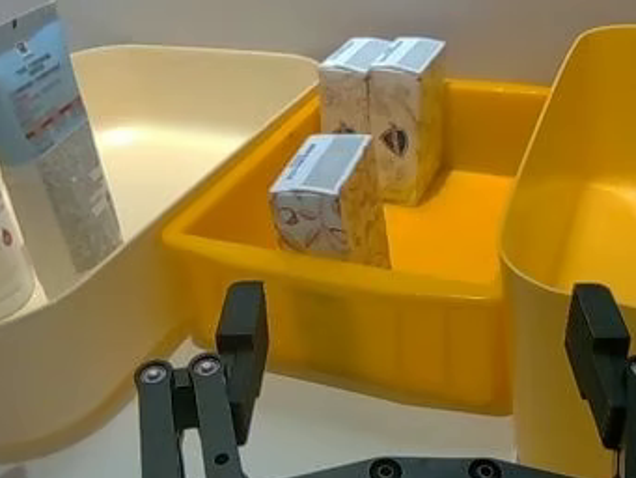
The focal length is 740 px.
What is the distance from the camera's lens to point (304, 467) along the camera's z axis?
1.120 ft

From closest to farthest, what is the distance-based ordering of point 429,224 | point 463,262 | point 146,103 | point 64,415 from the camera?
point 64,415 → point 463,262 → point 429,224 → point 146,103

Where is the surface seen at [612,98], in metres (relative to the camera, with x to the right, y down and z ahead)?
(0.196, -0.093, 0.466)

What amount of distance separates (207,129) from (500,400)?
377 millimetres

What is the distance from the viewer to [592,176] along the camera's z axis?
1.616 feet

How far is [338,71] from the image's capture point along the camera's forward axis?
46.9 centimetres

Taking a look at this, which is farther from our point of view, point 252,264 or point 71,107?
point 71,107

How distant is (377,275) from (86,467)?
0.16m

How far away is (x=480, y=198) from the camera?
50.8cm

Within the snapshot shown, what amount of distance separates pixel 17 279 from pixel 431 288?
264mm

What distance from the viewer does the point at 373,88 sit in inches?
18.33

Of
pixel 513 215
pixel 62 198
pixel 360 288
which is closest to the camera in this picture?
pixel 513 215

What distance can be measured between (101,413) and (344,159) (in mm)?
170

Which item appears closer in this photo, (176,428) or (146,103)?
(176,428)

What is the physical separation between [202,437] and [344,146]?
0.780 ft

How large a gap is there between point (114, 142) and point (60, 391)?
0.34 m

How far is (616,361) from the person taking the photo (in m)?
0.15

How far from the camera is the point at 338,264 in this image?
34.0 cm

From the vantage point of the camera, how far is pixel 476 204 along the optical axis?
50.2 centimetres

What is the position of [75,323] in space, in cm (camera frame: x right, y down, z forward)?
(-10.7, 3.7, 34.0)

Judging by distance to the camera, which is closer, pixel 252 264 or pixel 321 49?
pixel 252 264

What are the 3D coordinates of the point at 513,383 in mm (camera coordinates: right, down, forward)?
(78, 57, 291)

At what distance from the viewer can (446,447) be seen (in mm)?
340
